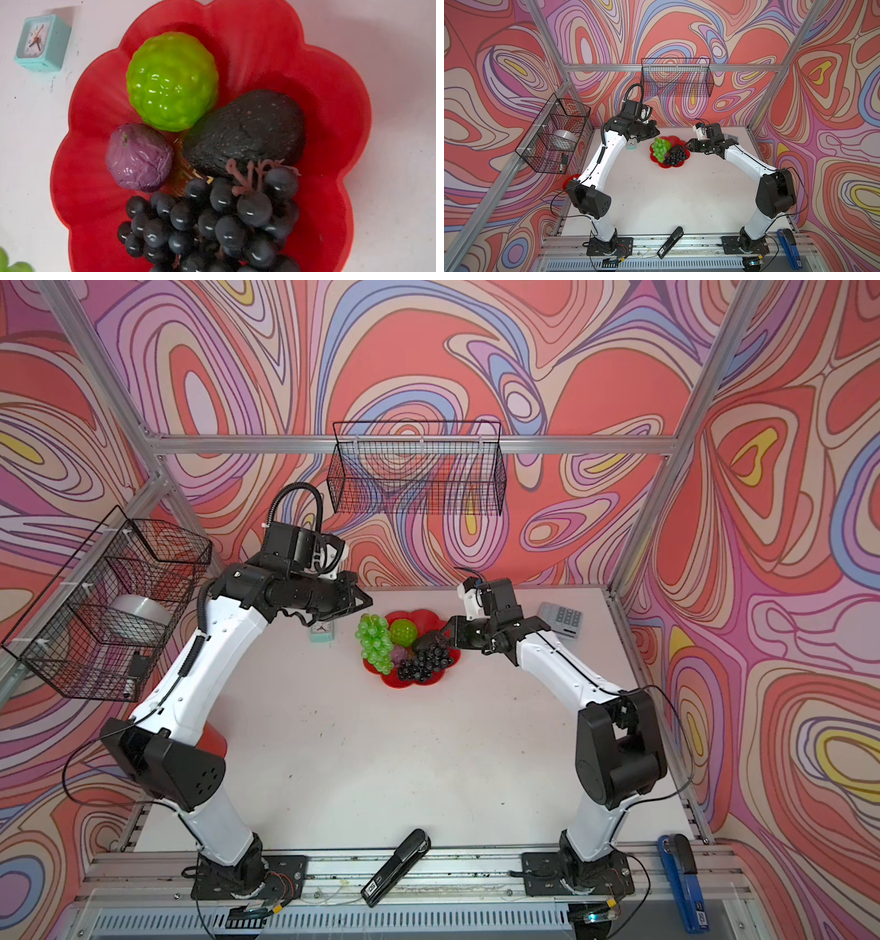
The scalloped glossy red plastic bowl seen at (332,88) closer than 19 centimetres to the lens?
no
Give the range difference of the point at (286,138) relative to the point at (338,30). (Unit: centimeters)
-6.0 centimetres
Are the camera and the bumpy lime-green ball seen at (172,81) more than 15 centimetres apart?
yes
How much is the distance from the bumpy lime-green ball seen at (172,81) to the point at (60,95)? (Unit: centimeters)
21.2 centimetres
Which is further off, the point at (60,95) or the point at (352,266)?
the point at (60,95)
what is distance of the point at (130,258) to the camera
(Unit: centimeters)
27.1 centimetres
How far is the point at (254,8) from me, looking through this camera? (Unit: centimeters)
27.1 centimetres
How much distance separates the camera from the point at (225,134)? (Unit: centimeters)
24.2 centimetres
